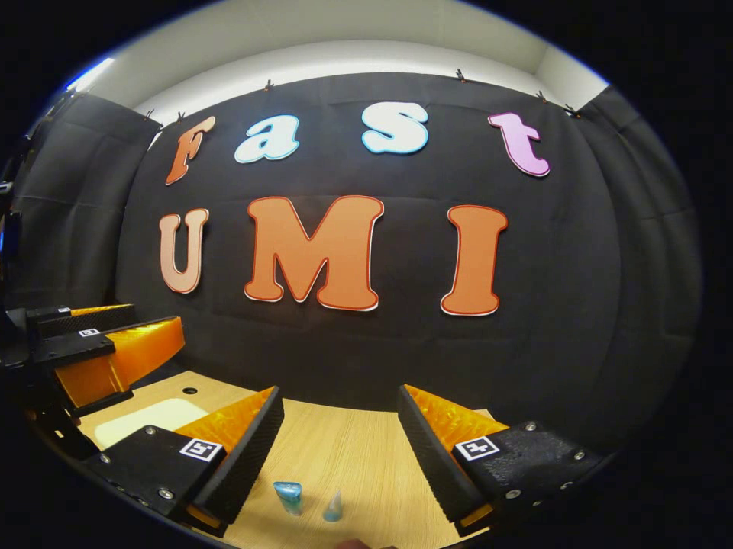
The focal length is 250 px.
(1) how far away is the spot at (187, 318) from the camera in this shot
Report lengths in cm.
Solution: That's 65.2 cm.
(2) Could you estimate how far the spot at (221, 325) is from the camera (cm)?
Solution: Roughly 64.0 cm.
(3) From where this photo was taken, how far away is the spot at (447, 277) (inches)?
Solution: Roughly 22.4 in.
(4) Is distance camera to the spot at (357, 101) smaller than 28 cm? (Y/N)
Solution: N
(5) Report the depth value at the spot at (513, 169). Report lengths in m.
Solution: It's roughly 0.551 m from the lens.
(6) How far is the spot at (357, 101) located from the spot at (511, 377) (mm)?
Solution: My estimate is 1054 mm.
